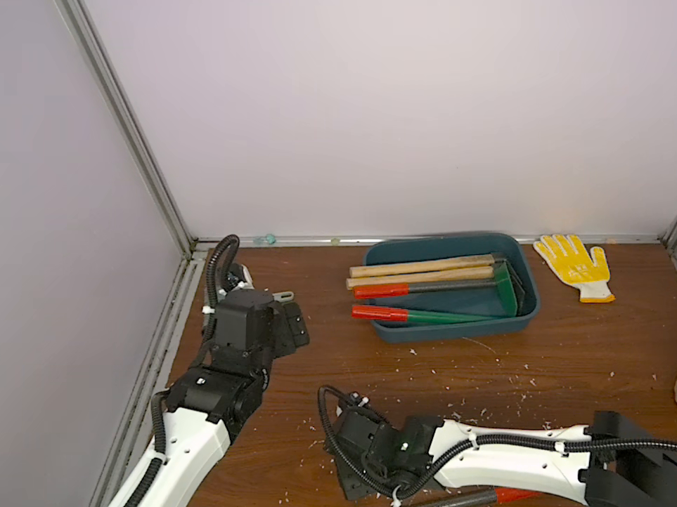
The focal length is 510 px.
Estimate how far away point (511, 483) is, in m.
0.537
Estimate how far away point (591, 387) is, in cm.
98.4
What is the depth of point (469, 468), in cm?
54.7
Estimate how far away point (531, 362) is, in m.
1.024
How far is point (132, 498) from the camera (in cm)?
45.0
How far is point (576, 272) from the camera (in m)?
1.172
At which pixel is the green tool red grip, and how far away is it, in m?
(507, 298), 1.053 m
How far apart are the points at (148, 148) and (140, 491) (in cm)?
82.1
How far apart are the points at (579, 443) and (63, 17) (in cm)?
100.0
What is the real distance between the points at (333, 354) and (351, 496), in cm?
35.3
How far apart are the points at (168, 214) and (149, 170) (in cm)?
12.1
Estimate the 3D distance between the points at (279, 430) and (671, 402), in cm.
73.4
